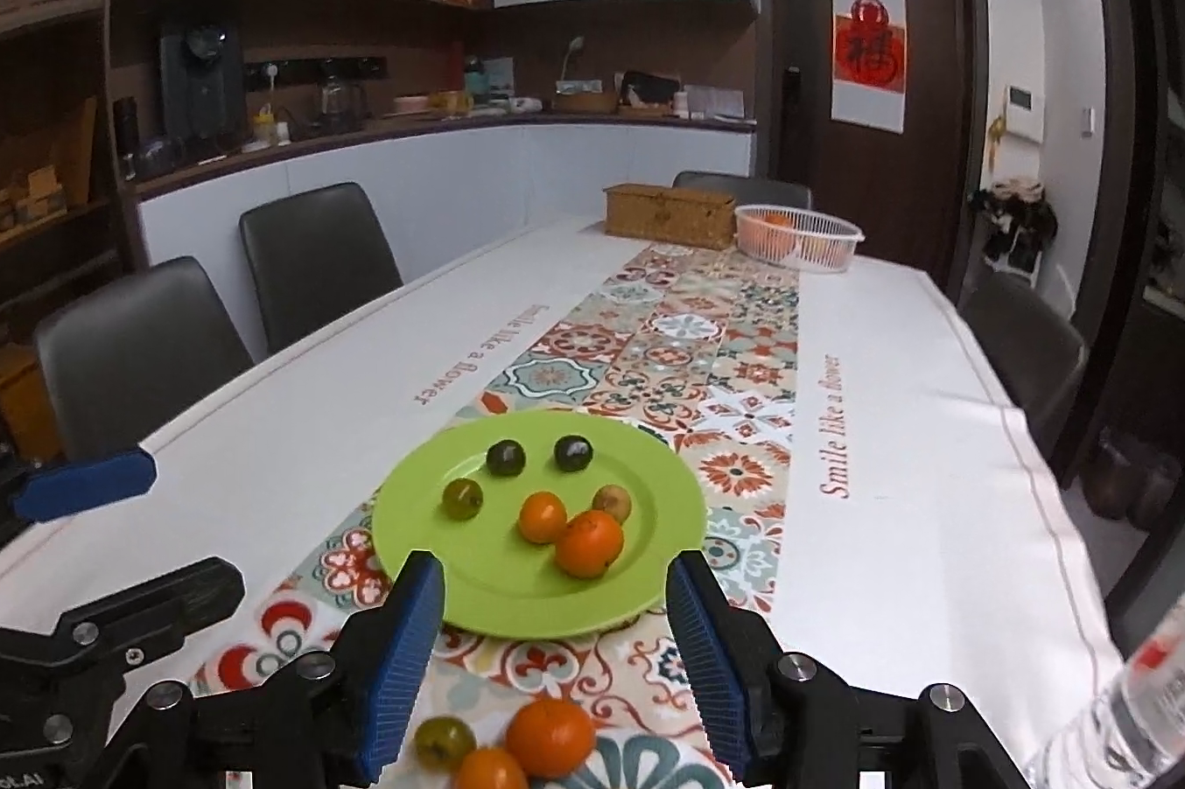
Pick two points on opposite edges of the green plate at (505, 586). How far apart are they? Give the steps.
Actual size ~ 21.5 cm
Edge pixels: (372, 524), (704, 524)
Apparent size = 704 - 372 = 332 px
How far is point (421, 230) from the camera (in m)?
1.523
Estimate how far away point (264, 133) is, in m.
1.250
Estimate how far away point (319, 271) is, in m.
1.090
